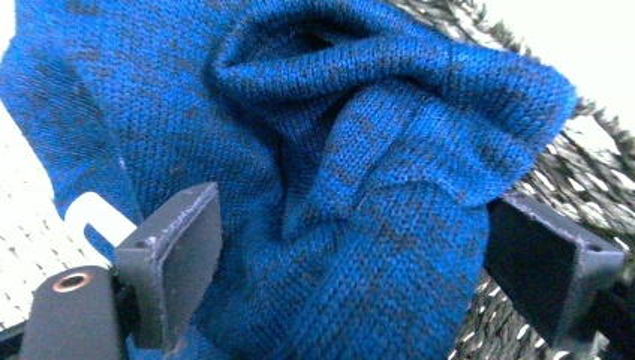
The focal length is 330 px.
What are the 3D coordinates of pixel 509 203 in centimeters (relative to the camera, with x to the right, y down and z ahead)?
(4.7, 0.6, 7.9)

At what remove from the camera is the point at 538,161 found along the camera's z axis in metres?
0.100

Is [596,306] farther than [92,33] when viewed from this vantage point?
No

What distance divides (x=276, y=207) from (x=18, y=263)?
16.3 cm

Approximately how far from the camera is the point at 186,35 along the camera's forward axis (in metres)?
0.102

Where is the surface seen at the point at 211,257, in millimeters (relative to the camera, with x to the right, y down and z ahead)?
(-29, 21, 88)

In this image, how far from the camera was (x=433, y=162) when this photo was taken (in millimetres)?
74

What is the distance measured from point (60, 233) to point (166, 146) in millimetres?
129

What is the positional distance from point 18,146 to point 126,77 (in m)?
0.144

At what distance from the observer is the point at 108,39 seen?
9.7cm

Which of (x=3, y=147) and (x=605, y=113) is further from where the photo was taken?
(x=3, y=147)

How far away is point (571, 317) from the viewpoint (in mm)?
66

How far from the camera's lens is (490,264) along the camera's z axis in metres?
0.088

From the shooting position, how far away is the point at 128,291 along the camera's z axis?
0.061 metres

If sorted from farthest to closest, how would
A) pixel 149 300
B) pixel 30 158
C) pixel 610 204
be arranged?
pixel 30 158 → pixel 610 204 → pixel 149 300

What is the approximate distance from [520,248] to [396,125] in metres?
0.042

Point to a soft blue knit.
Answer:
[337,150]

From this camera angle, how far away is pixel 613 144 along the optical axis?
79 mm
